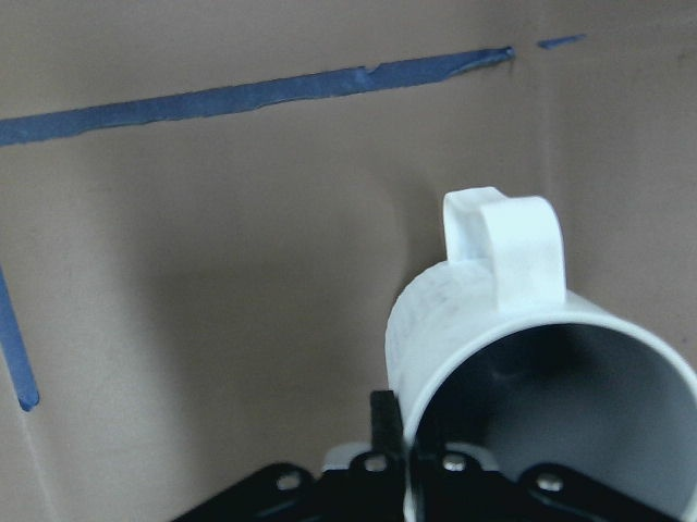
What's the camera's distance to the point at (606, 364)?

0.188 m

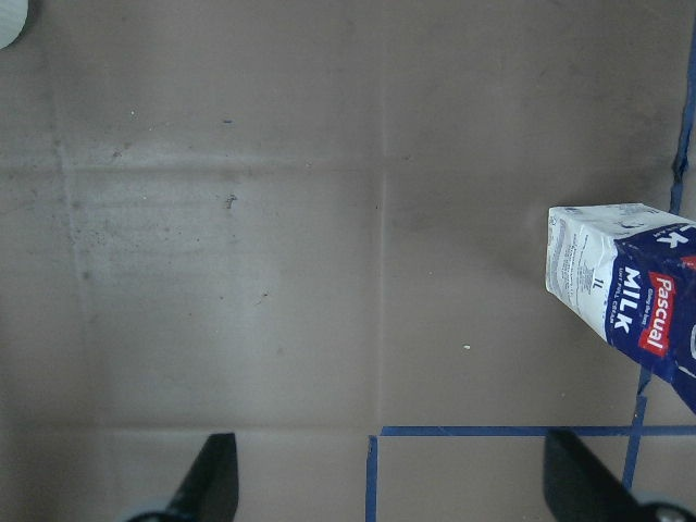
What's the camera's distance to the point at (586, 109)?

0.384 m

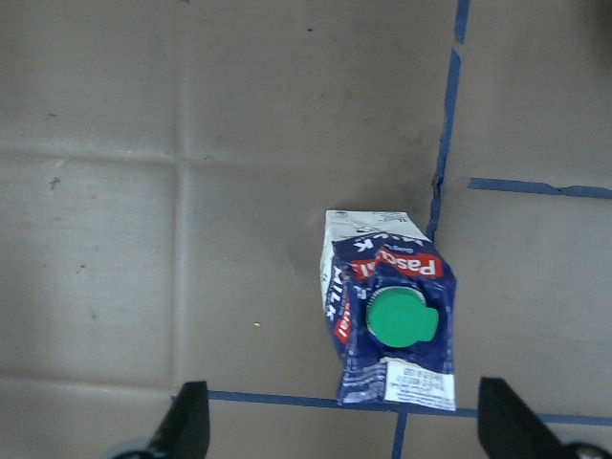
What's the camera's distance to the point at (395, 264)?

0.256 m

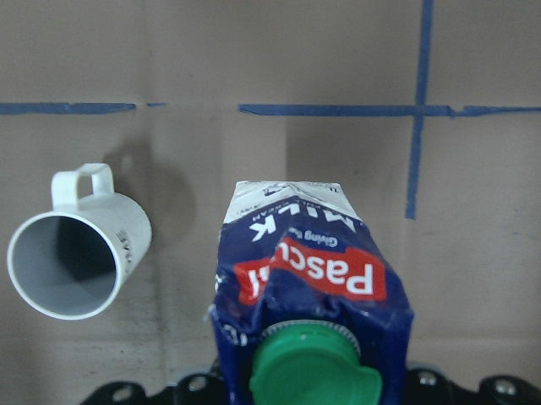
What's the camera's distance to the point at (96, 71)?

0.332 m

